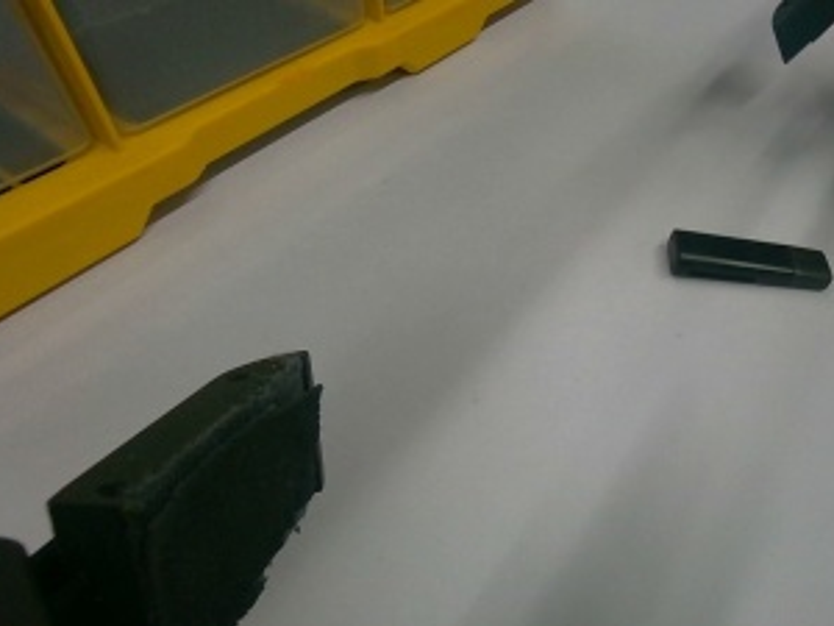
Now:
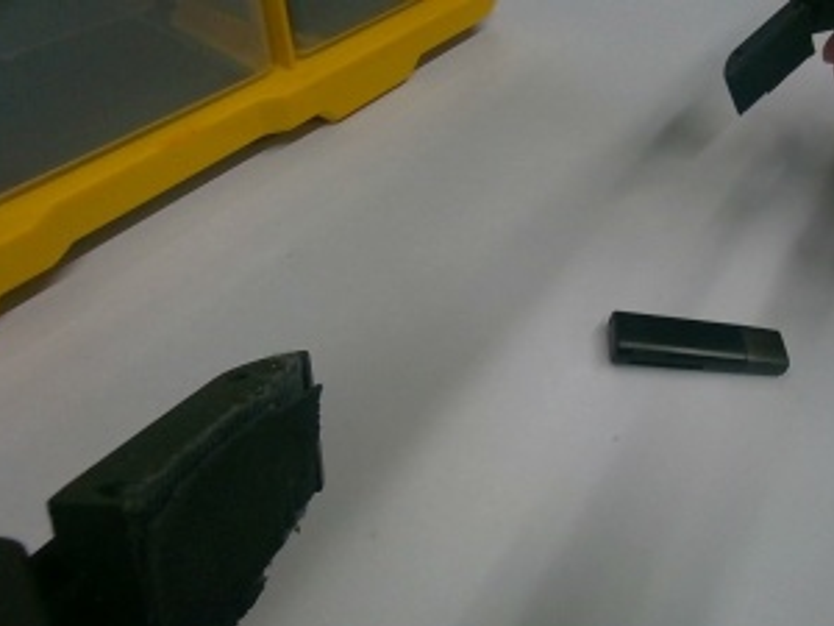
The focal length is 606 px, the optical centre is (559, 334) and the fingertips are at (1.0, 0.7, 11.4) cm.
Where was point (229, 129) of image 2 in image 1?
[330, 73]
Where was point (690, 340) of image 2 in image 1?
[744, 255]
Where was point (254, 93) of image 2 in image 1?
[349, 42]
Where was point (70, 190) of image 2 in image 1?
[211, 115]
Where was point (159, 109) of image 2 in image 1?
[276, 51]
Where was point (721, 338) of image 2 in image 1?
[771, 254]
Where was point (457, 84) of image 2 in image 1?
[519, 44]
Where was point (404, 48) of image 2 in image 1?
[474, 9]
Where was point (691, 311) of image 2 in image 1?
[744, 231]
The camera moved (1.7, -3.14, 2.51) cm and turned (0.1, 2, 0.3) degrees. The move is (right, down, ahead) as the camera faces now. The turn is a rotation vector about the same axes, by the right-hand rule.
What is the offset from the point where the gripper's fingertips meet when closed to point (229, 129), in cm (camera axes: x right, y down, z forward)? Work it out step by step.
Same point in image 1: (330, 73)
Lens distortion: small
Without the rotation = (330, 73) rotated by (-0.1, -2, -0.3) degrees = (304, 72)
Disparity in x = 304 - 229 = 75 px
Pixels from centre = 304 - 559 = -255 px
Depth = (focal length × move right - pixels from centre × move ahead) / disparity = (606 × 1.7 - (-255) × 2.51) / 75 = (1030.2 - (-640.05)) / 75 = 1670.25 / 75 = 22.3 cm
Right of the camera ≈ -12.3 cm
Down from the camera ≈ -7.6 cm
Offset = (right, down, depth) - fingertips = (-12.3, -7.6, 22.3) - (1.0, 0.7, 11.4) = (-13.3, -8.3, 10.9) cm
Would closing now pinch that exact spot? no
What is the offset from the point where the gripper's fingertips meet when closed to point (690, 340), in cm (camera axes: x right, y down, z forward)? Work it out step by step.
Same point in image 1: (744, 255)
Lens distortion: small
Without the rotation = (744, 255) rotated by (-0.1, -2, -0.3) degrees = (721, 256)
Disparity in y = 256 - 340 = -84 px
Pixels from centre = 256 - 334 = -78 px
Depth = (focal length × move down - pixels from centre × move ahead) / disparity = (606 × (-3.14) - (-78) × 2.51) / (-84) = (-1902.84 - (-195.78)) / (-84) = -1707.06 / (-84) = 20.3 cm
Right of the camera = (x - centre x) × depth / focal length = (690 - 559) × 20.3 / 606 = 4.4 cm
Down from the camera = (y - centre y) × depth / focal length = (340 - 334) × 20.3 / 606 = 0.2 cm
Offset = (right, down, depth) - fingertips = (4.4, 0.2, 20.3) - (1.0, 0.7, 11.4) = (3.4, -0.5, 8.9) cm
Would closing now pinch that exact spot? no
